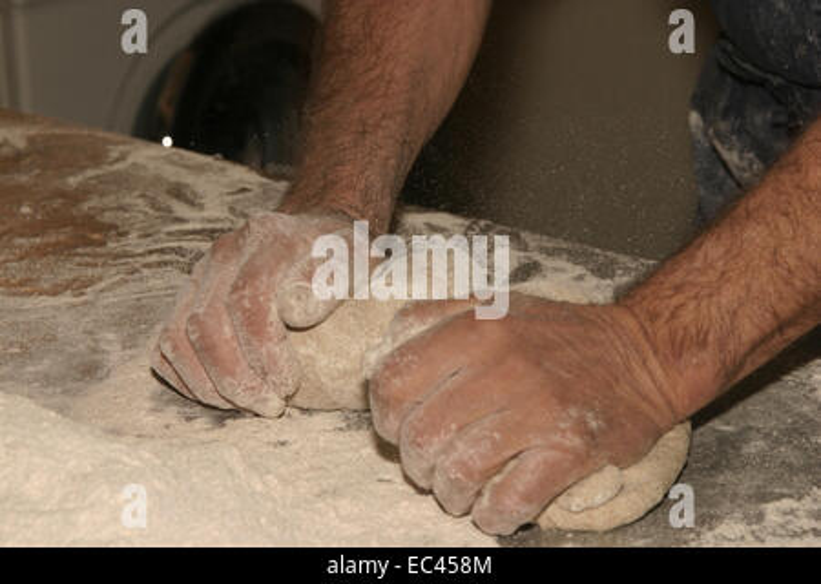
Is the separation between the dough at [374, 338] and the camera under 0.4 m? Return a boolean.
false
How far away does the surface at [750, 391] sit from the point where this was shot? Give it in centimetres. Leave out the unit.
83.1
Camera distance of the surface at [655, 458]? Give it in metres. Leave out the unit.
0.727
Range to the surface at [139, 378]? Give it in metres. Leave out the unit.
0.823
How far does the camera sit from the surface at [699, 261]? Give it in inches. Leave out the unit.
29.1
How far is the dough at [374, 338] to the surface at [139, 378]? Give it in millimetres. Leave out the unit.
124
